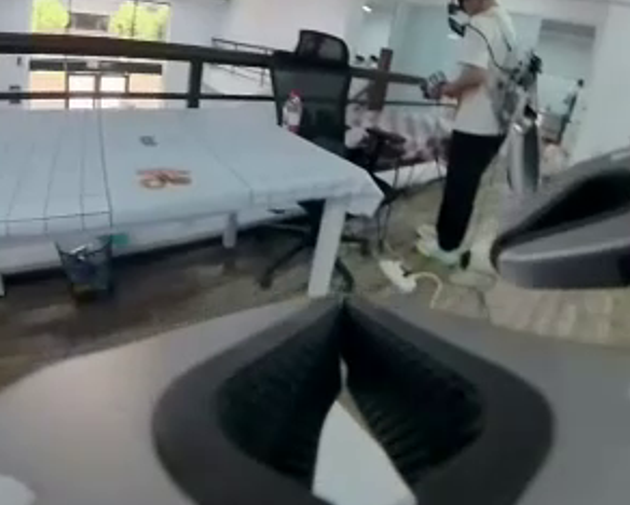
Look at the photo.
Q: Please compute the straight-line distance between point (378, 231) and point (404, 203). Report lengths in m.
A: 0.6 m.
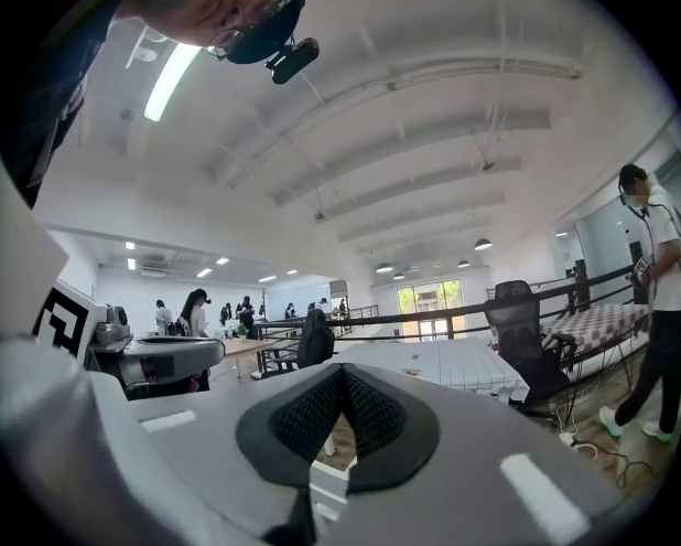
Q: Please compute the straight-line distance between the table at (431, 364) and the chair at (315, 340). Report lengths in m.
A: 1.1 m.
